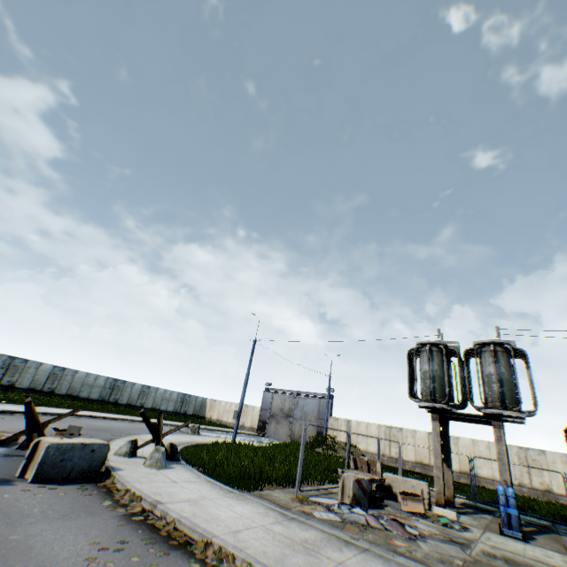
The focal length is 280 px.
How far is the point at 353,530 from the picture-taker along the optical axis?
275 inches

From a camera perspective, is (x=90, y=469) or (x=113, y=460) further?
(x=113, y=460)

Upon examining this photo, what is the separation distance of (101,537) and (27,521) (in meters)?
1.35

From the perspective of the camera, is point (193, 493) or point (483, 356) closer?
point (193, 493)

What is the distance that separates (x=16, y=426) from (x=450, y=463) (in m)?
20.0

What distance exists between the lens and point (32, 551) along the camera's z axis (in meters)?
4.11

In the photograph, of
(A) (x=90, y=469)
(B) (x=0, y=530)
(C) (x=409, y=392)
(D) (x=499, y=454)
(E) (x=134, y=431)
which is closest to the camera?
(B) (x=0, y=530)

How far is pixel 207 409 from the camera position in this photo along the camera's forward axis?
46.8m

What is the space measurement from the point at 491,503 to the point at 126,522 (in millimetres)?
17310

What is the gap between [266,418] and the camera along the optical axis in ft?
130

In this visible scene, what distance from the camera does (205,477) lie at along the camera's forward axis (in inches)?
367

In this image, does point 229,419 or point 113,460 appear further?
point 229,419

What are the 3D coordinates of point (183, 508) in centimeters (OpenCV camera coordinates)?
(-220, 497, 625)

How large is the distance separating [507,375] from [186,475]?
41.3ft

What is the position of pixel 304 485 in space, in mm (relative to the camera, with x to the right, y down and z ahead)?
(877, 8530, 11945)

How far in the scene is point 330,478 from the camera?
13.4 m

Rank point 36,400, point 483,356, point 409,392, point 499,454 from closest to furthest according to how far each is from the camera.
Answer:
1. point 499,454
2. point 483,356
3. point 409,392
4. point 36,400

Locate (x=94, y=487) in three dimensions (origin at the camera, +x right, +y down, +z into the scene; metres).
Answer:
(-4.77, 5.15, 7.15)

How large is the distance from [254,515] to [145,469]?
4.39 metres

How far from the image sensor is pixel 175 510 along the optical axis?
6.07 meters

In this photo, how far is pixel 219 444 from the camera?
57.4ft

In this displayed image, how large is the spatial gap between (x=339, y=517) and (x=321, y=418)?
2929 centimetres

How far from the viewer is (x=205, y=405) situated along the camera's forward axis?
47469mm
